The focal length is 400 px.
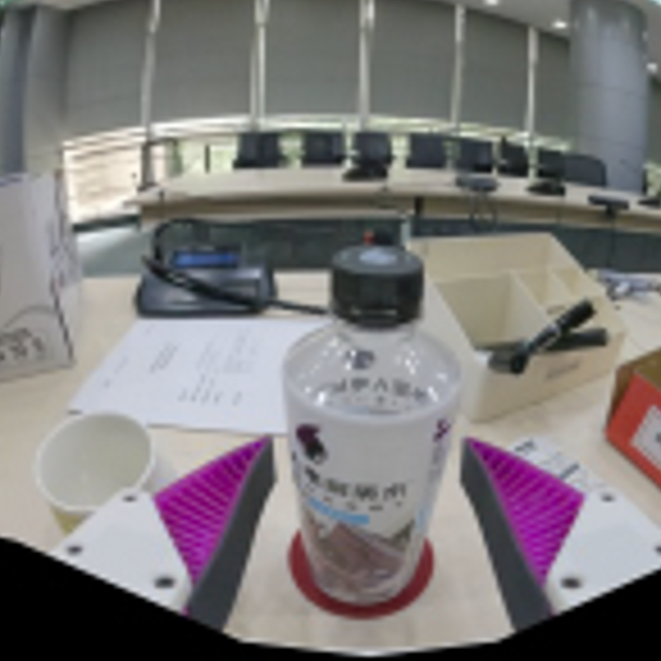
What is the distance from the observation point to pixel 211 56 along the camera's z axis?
12.764 feet

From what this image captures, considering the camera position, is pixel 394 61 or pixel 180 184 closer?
pixel 180 184

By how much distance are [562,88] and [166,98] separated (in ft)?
19.519

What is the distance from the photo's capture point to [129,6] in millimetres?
3229

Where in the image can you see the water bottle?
(371,435)

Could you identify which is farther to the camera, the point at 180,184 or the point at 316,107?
the point at 316,107

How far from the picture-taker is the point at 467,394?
0.335 meters

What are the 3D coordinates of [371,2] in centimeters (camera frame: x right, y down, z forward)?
(41.0, -422.2, 383.0)

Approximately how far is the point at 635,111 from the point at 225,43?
194.59 inches

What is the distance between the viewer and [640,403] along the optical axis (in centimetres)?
25.2

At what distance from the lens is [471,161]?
469.8cm

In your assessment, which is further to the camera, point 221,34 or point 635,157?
point 221,34

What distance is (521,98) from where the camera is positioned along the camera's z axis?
4.728 m

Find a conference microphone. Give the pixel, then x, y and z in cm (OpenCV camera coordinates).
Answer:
(207, 262), at (-18.5, -9.8, 56.9)

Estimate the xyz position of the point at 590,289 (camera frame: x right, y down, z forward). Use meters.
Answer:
(0.307, -0.043, 0.399)

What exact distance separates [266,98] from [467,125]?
110.66 inches

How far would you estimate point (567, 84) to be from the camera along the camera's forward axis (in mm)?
4666

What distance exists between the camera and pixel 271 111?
439.7 centimetres

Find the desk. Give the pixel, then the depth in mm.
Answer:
(512, 430), 321 mm

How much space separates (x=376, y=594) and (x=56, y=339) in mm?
415

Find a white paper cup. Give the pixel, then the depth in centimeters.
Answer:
(98,471), 21.7 centimeters
